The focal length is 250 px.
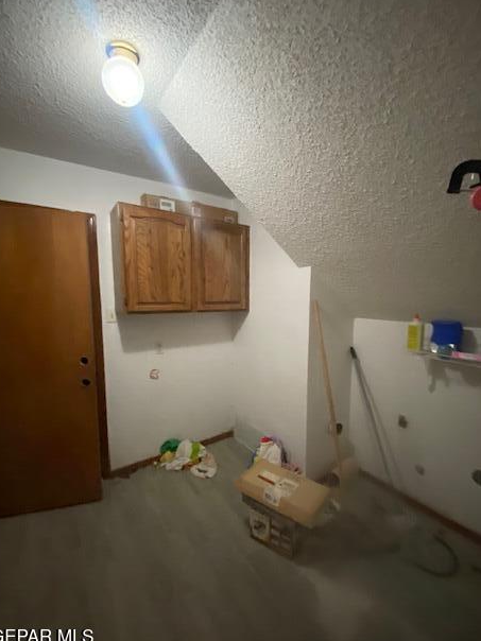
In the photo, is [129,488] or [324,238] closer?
[324,238]

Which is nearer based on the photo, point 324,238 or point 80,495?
point 324,238

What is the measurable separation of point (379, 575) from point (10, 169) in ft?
10.0

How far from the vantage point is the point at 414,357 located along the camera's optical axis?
64.7 inches

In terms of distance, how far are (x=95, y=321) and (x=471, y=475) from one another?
255 cm

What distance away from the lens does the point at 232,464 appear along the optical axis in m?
2.07

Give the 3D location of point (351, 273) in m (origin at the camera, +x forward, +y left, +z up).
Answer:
(1.52, -0.67, 0.28)

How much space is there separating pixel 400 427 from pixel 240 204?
218 cm

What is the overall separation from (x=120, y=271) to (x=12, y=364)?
84 centimetres

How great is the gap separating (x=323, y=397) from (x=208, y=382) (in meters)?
1.06

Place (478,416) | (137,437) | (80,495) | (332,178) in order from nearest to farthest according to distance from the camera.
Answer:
(332,178), (478,416), (80,495), (137,437)

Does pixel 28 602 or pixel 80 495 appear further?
pixel 80 495

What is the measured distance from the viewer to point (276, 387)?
1975 mm

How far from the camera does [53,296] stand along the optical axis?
152 centimetres

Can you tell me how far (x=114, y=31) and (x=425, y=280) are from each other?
5.35 ft

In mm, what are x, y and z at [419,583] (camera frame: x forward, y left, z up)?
(1158, -846, -1242)

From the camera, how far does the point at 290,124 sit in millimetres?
962

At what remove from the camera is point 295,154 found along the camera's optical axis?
105 centimetres

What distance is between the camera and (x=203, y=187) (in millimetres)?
2124

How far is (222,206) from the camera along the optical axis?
7.71 feet

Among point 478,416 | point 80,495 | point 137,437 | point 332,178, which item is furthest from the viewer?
point 137,437

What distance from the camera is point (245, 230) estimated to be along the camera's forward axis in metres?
2.11

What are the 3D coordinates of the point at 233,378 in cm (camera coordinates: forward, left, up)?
(250, 8, -59)
